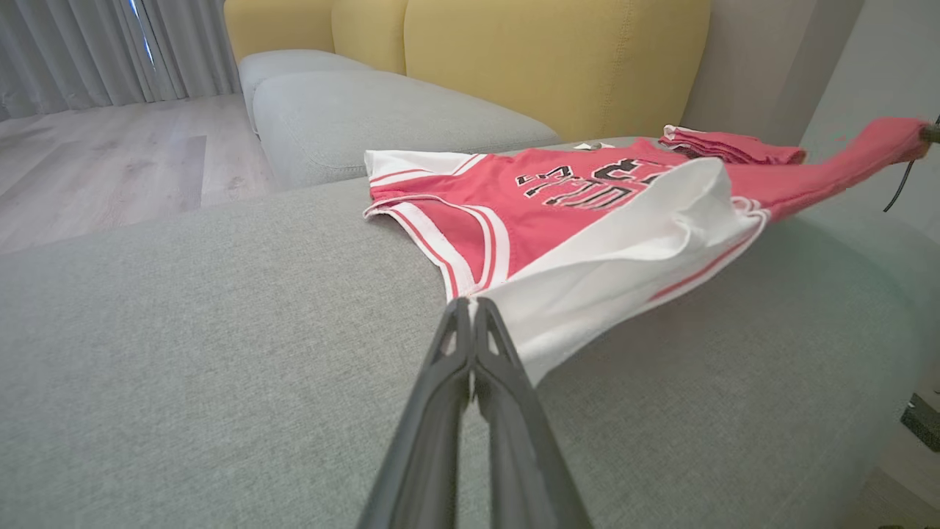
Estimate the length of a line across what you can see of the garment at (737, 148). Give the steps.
Real size ~ 18.4 cm
Opposite edges: (660, 138), (804, 158)
Size in pixels = sqrt((804 - 660)**2 + (158 - 138)**2) = 145 px
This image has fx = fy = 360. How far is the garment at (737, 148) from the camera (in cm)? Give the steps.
Distance from the camera = focal length * real size / size in pixels = 360 * 18.4 / 145 = 45.7 cm
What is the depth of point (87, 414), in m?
0.160
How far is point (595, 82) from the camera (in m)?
0.746
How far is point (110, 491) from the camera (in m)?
0.136
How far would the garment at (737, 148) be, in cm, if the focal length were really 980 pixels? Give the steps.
Distance from the camera = focal length * real size / size in pixels = 980 * 18.4 / 145 = 124.4 cm
